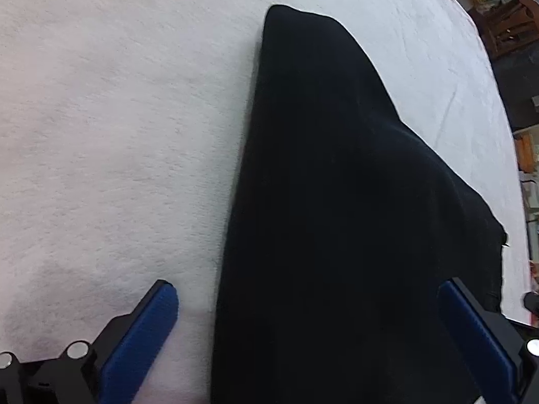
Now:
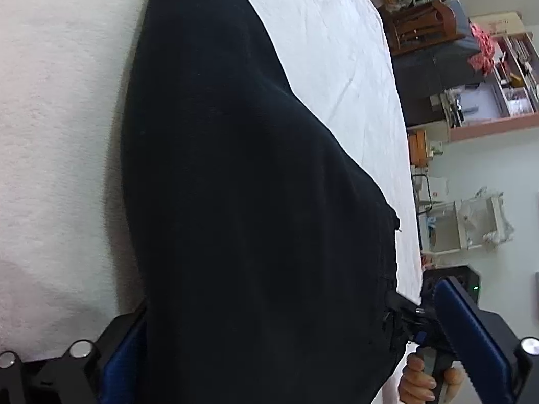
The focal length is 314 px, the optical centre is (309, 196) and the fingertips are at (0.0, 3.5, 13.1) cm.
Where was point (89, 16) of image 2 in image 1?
[207, 71]
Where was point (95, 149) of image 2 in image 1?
[229, 192]
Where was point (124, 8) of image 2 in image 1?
[236, 60]
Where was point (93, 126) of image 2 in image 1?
[225, 172]
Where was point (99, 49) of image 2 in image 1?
[220, 101]
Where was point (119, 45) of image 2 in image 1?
[237, 95]
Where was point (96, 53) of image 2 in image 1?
[218, 105]
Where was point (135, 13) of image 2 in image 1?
[247, 62]
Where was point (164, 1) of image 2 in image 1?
[276, 48]
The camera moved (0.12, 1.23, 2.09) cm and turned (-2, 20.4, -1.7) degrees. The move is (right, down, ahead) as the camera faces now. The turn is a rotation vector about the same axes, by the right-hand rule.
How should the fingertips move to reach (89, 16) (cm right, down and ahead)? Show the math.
Match in image 1: (207, 71)
Lens distortion: too large to triangulate
Estimated depth ~ 11.6 cm
Right of the camera ~ -11.8 cm
Down from the camera ~ -9.6 cm
Offset = (right, down, depth) - fingertips = (-11.8, -9.6, 11.6) - (0.0, 3.5, 13.1) = (-11.8, -13.1, -1.5) cm
Would the fingertips close on that exact spot? no
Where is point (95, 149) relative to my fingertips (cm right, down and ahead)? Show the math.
Match in image 1: (229, 192)
Lens distortion: too large to triangulate
Estimated depth ~ 12.1 cm
Right of the camera ~ -10.0 cm
Down from the camera ~ -2.2 cm
Offset = (right, down, depth) - fingertips = (-10.0, -2.2, 12.1) - (0.0, 3.5, 13.1) = (-10.0, -5.7, -1.0) cm
Would the fingertips close on that exact spot? no
